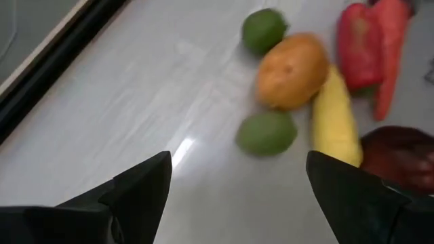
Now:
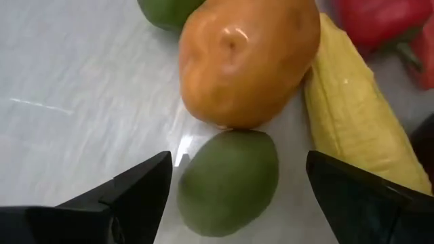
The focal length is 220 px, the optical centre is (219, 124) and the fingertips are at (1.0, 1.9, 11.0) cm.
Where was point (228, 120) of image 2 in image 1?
[278, 103]
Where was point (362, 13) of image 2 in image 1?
[352, 71]
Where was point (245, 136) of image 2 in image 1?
[279, 113]
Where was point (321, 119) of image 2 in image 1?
[318, 117]
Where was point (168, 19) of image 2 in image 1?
[255, 47]
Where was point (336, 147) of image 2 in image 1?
[321, 131]
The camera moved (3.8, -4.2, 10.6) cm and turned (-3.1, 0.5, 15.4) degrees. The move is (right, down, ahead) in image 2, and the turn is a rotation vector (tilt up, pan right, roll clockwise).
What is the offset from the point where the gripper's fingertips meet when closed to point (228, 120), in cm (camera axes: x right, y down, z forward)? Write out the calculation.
Match in image 1: (278, 103)
Lens distortion: small
Without the rotation = (278, 103) rotated by (3.1, -0.5, -15.4) degrees = (267, 76)
Disparity in y = 76 - 120 = -44 px
Pixels from centre = 76 - 124 = -48 px
Depth = (focal length * move down - pixels from centre * move ahead) / disparity = (220 * (-4.2) - (-48) * 10.6) / (-44) = (-924 - (-508.8)) / (-44) = -415.2 / (-44) = 9.4 cm
Right of the camera = (x - centre x) * depth / focal length = (228 - 219) * 9.4 / 220 = 0.4 cm
Down from the camera = (y - centre y) * depth / focal length = (120 - 124) * 9.4 / 220 = -0.2 cm
From the fingertips = (right, down, depth) - fingertips = (0.4, -0.2, 9.4) - (1.0, 1.9, 11.0) = (-0.6, -2.1, -1.6) cm
Between the fingers? no
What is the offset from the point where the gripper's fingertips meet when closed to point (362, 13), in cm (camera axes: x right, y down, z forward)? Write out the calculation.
Match in image 1: (352, 71)
Lens distortion: small
Without the rotation = (352, 71) rotated by (3.1, -0.5, -15.4) degrees = (331, 25)
Disparity in x = 331 - 362 = -31 px
Pixels from centre = 331 - 219 = 112 px
Depth = (focal length * move right - pixels from centre * move ahead) / disparity = (220 * 3.8 - 112 * 10.6) / (-31) = (836 - 1187.2) / (-31) = -351.2 / (-31) = 11.3 cm
Right of the camera = (x - centre x) * depth / focal length = (362 - 219) * 11.3 / 220 = 7.3 cm
Down from the camera = (y - centre y) * depth / focal length = (13 - 124) * 11.3 / 220 = -5.7 cm
From the fingertips = (right, down, depth) - fingertips = (7.3, -5.7, 11.3) - (1.0, 1.9, 11.0) = (6.3, -7.6, 0.3) cm
Between the fingers? no
